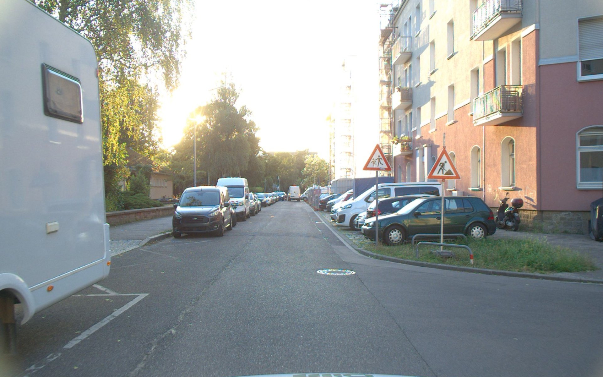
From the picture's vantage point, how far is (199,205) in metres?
19.0

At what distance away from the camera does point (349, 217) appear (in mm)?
21967

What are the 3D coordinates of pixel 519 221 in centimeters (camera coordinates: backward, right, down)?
(-1844, 776, 127)

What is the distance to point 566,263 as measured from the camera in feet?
33.7

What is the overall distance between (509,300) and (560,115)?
479 inches

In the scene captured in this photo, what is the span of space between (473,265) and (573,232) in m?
8.47

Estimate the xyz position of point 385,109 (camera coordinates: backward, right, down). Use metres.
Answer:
(-43.29, 6.73, -6.16)

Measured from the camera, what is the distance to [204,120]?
62103 mm

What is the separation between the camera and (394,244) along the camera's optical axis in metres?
14.7

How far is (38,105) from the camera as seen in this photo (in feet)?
15.4

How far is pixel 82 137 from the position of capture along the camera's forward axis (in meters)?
5.64

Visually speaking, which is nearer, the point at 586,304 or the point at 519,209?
the point at 586,304

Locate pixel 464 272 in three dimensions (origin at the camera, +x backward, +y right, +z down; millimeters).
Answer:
(-10373, 3224, 1697)

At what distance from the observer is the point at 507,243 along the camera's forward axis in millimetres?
14023

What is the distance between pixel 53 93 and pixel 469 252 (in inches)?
373

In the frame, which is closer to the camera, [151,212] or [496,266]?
[496,266]

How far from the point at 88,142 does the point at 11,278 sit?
204cm

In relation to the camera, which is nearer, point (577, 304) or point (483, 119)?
point (577, 304)

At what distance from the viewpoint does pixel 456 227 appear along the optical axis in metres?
15.2

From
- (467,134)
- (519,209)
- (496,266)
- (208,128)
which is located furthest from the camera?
(208,128)

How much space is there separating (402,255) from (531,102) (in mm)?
9336

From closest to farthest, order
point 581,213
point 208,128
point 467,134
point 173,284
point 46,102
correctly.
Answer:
point 46,102, point 173,284, point 581,213, point 467,134, point 208,128

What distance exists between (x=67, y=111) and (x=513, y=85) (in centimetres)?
1837
